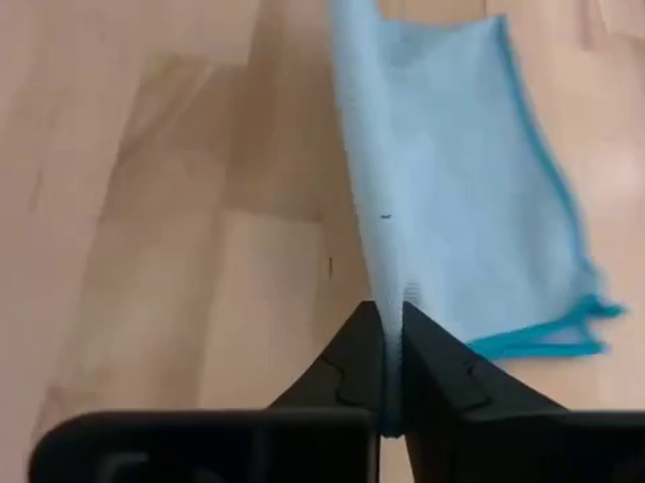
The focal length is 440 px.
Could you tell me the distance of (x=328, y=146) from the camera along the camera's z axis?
0.216m

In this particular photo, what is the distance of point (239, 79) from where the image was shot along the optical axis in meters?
0.219

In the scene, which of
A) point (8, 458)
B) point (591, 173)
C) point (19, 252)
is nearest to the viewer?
point (8, 458)

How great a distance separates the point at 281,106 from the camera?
0.218 metres

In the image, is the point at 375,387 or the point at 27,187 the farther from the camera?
the point at 27,187

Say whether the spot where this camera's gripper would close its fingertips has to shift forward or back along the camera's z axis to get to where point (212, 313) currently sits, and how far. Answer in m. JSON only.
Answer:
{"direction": "forward", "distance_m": 0.071}

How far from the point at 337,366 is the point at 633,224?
24.4 centimetres

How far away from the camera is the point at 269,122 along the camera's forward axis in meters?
0.214

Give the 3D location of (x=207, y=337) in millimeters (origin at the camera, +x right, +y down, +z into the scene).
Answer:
(-45, 38, 175)

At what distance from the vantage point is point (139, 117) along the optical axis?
7.97 inches

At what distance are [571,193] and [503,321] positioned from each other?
90 mm

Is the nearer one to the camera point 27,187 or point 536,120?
point 27,187

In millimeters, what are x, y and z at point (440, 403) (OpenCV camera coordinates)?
(19, 26, 67)

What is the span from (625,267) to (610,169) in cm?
6.2

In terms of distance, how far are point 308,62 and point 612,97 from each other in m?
0.199

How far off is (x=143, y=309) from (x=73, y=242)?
0.128ft

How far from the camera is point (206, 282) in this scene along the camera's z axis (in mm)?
182

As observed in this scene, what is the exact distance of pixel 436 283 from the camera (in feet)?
0.657

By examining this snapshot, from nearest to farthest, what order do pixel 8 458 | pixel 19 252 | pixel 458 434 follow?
pixel 458 434 → pixel 8 458 → pixel 19 252

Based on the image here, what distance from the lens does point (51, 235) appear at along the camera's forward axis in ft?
0.583

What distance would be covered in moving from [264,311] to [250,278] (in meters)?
0.015

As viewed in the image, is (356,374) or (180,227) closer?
(356,374)

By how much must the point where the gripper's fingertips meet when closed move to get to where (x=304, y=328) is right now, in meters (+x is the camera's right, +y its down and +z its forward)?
(-0.025, 0.017, 0.075)

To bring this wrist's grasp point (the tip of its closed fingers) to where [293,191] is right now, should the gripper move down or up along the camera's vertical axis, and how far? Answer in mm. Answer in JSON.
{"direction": "up", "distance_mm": 42}

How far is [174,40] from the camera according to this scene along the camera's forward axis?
0.721 feet

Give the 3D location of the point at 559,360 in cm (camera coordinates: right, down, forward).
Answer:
(11.3, 5.7, 20.0)

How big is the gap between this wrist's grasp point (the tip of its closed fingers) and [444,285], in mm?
101
